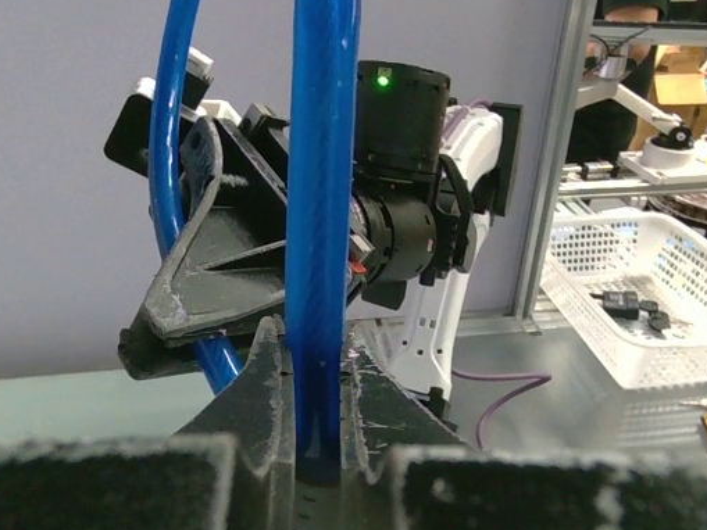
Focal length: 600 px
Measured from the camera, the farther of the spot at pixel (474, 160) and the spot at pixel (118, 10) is the spot at pixel (118, 10).
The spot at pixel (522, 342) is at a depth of 87.6 cm.
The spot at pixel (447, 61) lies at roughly 72.6 cm from the camera.
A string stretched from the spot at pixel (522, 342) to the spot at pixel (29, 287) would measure 69.5 cm.
